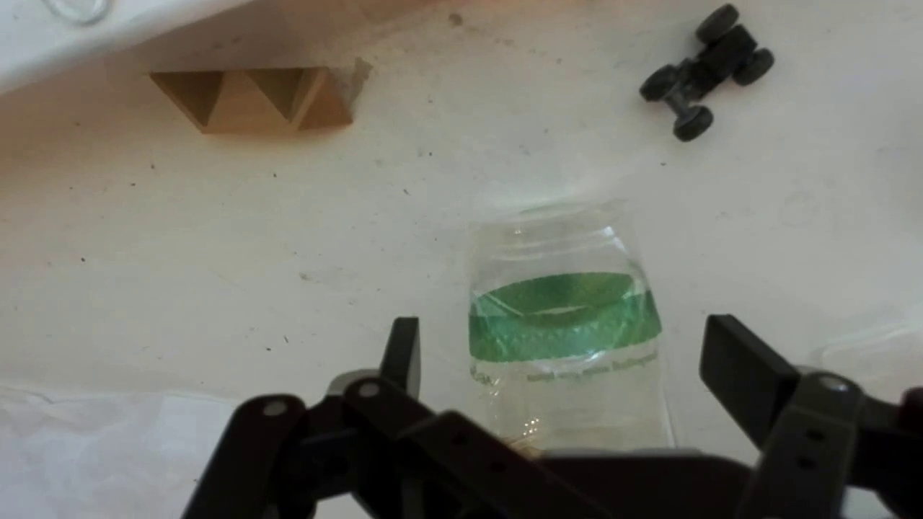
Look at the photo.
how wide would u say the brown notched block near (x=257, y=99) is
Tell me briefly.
Best guess: 0.8 in.
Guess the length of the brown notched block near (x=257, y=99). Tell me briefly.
Roughly 2.3 in at its longest.
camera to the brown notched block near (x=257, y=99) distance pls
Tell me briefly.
7.2 in.
